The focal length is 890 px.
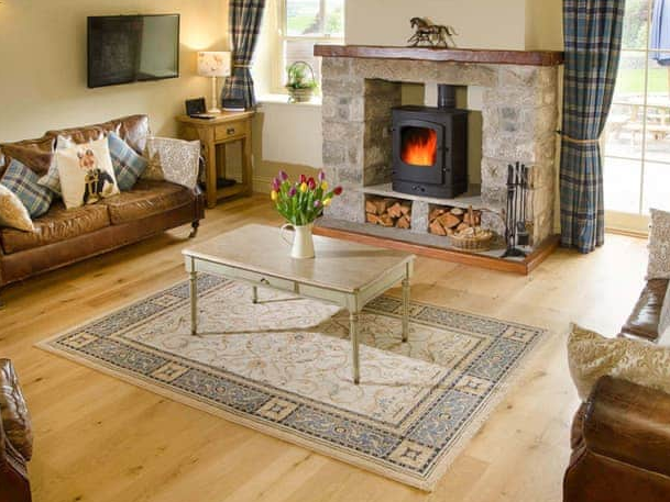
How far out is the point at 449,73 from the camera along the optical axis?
249 inches

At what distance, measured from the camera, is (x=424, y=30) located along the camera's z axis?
249 inches

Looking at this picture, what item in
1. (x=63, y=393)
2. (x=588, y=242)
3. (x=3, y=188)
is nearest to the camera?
(x=63, y=393)

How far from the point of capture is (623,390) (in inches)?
109

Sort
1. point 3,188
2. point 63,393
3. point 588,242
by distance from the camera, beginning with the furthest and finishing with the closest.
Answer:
point 588,242
point 3,188
point 63,393

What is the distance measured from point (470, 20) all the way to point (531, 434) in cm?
333

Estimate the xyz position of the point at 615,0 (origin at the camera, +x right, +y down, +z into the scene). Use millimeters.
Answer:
(1832, -1639, 5935)

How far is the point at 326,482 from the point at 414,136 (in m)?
3.71

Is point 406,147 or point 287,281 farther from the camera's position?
point 406,147

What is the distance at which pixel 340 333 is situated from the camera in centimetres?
493

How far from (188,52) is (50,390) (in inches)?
171

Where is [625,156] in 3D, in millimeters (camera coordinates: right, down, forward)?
(2116, -688, 6589)

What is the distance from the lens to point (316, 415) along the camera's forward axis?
4.01 metres

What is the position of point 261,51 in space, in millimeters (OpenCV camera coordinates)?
(-676, -1832, 8164)

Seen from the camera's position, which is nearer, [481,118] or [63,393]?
[63,393]

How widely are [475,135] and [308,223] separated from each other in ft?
8.44

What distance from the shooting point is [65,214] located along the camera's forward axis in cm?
583

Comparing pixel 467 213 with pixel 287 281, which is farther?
pixel 467 213

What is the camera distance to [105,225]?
6.04 metres

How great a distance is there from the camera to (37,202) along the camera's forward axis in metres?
5.79

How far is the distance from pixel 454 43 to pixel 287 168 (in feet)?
7.62

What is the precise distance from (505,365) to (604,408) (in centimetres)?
178

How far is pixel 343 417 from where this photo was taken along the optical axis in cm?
398
